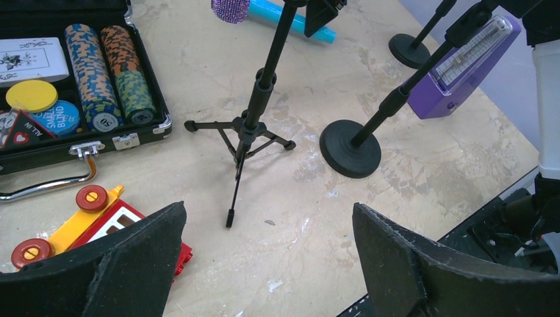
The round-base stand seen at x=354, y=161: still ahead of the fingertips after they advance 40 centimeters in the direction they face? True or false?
false

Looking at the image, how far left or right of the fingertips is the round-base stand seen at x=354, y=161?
12.3 centimeters to the right

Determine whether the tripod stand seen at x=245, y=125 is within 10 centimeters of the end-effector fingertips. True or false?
false

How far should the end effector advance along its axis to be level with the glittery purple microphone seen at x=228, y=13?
about 22.1 centimeters

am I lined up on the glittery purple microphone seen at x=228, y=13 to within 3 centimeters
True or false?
false

